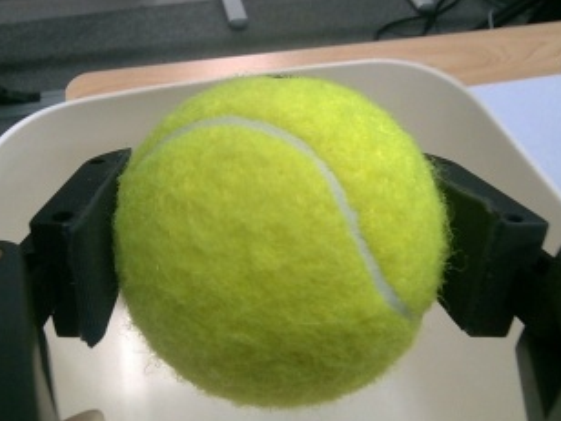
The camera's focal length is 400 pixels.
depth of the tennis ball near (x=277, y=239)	2 in
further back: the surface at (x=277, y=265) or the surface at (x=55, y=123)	the surface at (x=55, y=123)
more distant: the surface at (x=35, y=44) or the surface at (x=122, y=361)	the surface at (x=35, y=44)
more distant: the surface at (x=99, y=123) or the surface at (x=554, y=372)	the surface at (x=99, y=123)
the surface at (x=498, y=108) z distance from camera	15 in
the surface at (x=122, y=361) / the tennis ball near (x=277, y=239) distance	8 in
